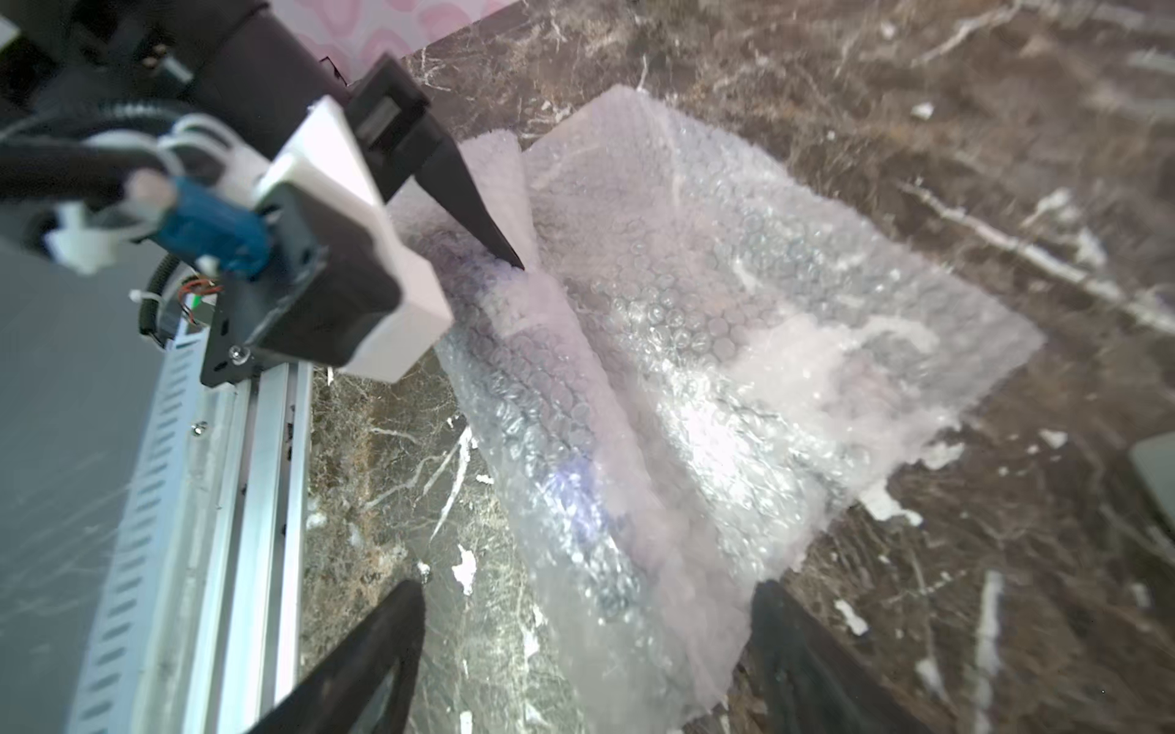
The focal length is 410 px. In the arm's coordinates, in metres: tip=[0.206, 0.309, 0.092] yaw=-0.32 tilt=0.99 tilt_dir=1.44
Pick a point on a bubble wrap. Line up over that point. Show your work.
Bubble wrap: at (719, 355)
Spot straight below the gripper: (642, 606)
Error right in the image ≈ 0.045 m
Error up in the image ≈ 0.105 m
Image right, in the arm's axes = (cos(yaw), sin(yaw)) = (cos(-0.32), sin(-0.32)) = (0.949, -0.315)
Image up, in the arm's axes = (-sin(yaw), cos(yaw)) = (0.315, 0.949)
Move = error right * image right + error up * image up = 0.045 * (0.949, -0.315) + 0.105 * (0.315, 0.949) = (0.076, 0.085) m
New position = tip + move = (0.206, 0.309) + (0.076, 0.085) = (0.282, 0.394) m
Distance to move = sqrt(0.076^2 + 0.085^2) = 0.114 m
Already lined up (within 0.02 m)? 0.114 >= 0.02, so no
